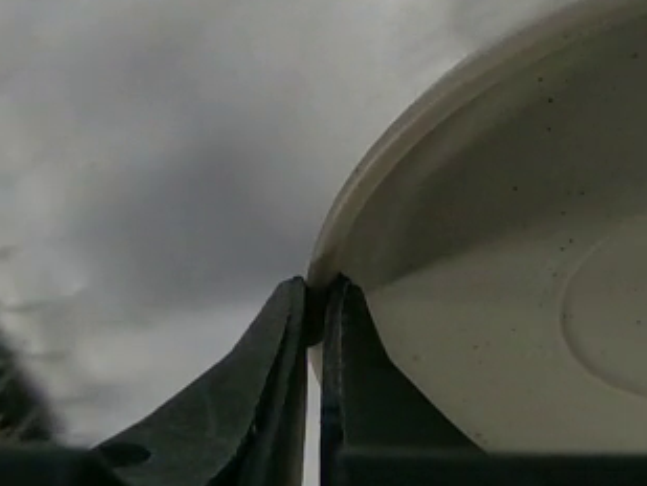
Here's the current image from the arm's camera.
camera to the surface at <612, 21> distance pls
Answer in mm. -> It's 122 millimeters away.
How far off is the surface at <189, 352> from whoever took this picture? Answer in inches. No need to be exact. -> The camera is 11 inches from the surface at <189, 352>.
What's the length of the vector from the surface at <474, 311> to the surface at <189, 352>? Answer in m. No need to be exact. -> 0.14 meters
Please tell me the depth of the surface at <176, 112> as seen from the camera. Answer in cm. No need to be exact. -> Its depth is about 20 centimeters.
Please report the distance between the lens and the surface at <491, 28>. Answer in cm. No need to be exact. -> Close to 15 centimeters.
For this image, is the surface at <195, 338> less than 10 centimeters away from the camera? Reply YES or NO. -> NO
